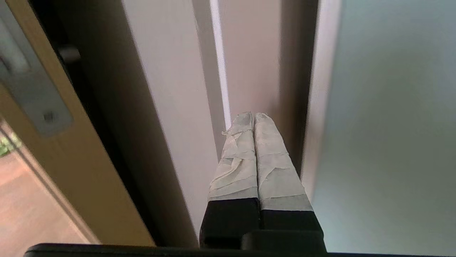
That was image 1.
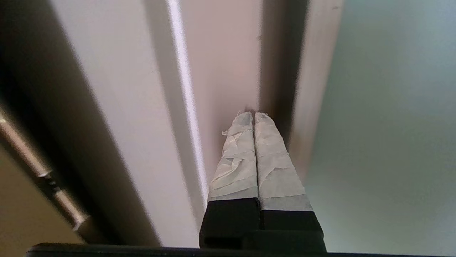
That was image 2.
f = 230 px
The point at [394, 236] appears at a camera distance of 197 mm.
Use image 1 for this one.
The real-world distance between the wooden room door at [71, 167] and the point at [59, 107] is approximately 45 mm.
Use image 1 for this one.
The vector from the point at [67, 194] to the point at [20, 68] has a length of 91 mm.
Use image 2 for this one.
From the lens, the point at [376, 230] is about 197 mm away.
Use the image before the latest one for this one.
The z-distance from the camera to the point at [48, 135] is 151 mm.
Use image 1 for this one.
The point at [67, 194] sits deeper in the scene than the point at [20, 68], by 38 mm.
